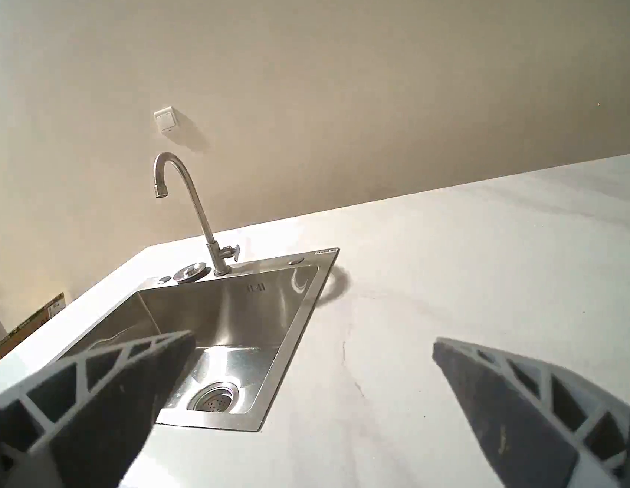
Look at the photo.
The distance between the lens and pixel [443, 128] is 109.2 cm.
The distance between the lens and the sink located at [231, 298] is 78.6 cm.
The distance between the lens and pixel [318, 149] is 119.7 cm.
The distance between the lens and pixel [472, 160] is 111.4 cm.
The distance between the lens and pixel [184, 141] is 127.8 cm.
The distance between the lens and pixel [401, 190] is 120.3 cm.
